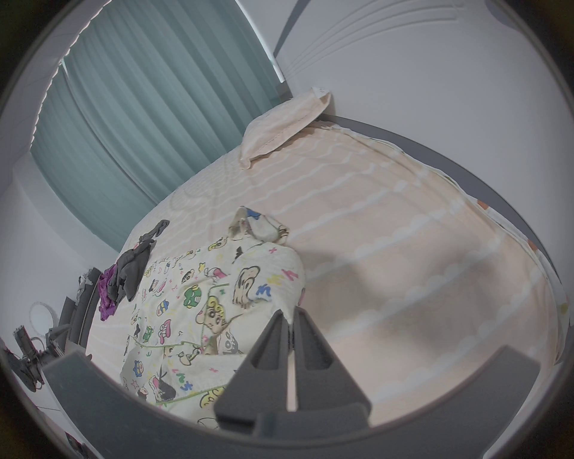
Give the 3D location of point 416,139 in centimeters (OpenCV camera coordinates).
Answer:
(24.7, -17.1, 21.3)

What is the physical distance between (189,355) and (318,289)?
0.216 metres

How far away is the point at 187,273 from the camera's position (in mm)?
292

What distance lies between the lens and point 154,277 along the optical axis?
0.367 m

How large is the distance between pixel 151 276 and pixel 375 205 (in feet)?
2.006

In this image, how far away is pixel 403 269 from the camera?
14.9 centimetres

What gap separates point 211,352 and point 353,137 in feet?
1.778

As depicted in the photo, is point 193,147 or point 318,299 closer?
point 318,299

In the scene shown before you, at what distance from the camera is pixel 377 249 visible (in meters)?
0.179

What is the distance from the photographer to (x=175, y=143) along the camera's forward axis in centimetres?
112.6

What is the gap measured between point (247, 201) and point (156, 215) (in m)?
0.972

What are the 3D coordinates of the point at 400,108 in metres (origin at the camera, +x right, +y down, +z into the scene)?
(0.220, -0.232, 0.206)

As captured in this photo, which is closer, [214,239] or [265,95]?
[214,239]

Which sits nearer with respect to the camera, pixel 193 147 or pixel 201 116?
pixel 201 116

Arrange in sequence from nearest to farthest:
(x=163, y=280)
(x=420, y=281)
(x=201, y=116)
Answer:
(x=420, y=281) < (x=163, y=280) < (x=201, y=116)

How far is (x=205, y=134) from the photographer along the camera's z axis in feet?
3.785

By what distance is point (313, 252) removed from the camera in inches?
8.42

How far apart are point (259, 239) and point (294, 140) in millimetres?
452

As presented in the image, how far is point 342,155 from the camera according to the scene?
34.0 cm

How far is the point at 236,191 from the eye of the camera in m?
0.449

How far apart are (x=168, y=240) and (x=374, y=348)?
64.5 centimetres

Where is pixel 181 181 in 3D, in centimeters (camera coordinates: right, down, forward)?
(-109.3, -50.3, 139.2)

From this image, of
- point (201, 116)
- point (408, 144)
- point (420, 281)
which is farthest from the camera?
point (201, 116)
